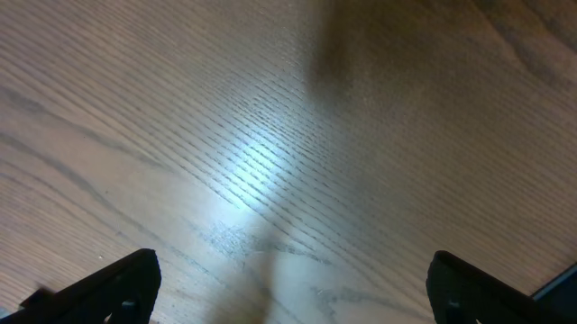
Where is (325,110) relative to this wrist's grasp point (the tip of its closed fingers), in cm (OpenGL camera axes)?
(2.4, 6.9, -9.9)

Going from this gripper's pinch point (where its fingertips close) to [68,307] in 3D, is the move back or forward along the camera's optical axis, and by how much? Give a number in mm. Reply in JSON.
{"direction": "back", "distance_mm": 36}

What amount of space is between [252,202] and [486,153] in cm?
16.5

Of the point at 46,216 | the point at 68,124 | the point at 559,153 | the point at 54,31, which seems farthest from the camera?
the point at 46,216

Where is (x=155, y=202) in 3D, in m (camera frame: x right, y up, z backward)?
(-0.111, -0.032, -0.240)

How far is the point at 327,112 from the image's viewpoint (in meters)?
0.195

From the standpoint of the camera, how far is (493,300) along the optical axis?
0.065 meters

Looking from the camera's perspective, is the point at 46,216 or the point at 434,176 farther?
the point at 46,216

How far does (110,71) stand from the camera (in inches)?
8.19

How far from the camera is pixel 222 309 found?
26.9 cm

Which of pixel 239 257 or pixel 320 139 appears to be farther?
pixel 239 257

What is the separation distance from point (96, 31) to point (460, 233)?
29.3 centimetres

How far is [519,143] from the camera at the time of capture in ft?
0.601

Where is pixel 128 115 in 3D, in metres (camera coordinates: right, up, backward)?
(-0.121, 0.035, -0.217)

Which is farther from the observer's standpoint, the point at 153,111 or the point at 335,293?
the point at 335,293

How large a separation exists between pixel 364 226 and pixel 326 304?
83 millimetres

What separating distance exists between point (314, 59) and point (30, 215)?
0.955 feet

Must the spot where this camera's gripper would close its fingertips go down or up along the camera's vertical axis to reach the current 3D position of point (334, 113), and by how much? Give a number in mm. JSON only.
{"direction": "up", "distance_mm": 66}

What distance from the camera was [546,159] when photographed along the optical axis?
18.4 cm

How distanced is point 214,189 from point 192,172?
0.021m

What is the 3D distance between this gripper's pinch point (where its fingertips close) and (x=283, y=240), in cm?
14.1

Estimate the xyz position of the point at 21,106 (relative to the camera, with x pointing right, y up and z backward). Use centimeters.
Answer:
(-21.3, 4.4, -22.9)

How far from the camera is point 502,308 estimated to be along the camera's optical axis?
62 mm

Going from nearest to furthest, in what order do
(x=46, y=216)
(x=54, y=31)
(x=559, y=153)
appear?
(x=559, y=153)
(x=54, y=31)
(x=46, y=216)

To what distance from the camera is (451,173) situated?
0.196 m

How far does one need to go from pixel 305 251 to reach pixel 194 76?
156 mm

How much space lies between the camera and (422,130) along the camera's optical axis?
19.0cm
